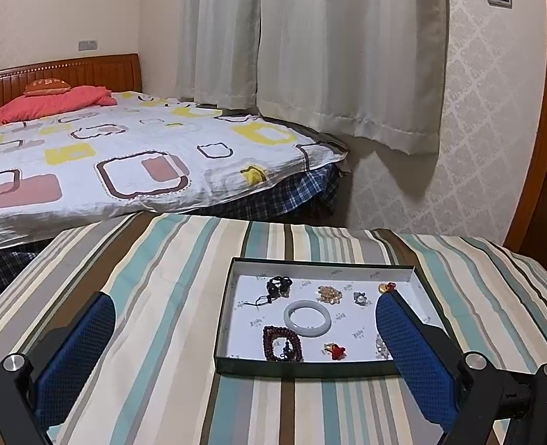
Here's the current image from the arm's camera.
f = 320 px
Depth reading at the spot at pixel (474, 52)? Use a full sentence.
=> From the lens, the spot at pixel (474, 52) is about 30.2 inches away.
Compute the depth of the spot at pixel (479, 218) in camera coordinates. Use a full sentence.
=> Relative to the camera, the spot at pixel (479, 218) sits at a depth of 36.9 inches.
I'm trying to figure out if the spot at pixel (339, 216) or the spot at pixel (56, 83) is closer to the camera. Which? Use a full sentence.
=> The nearer to the camera, of the spot at pixel (339, 216) and the spot at pixel (56, 83), is the spot at pixel (339, 216).
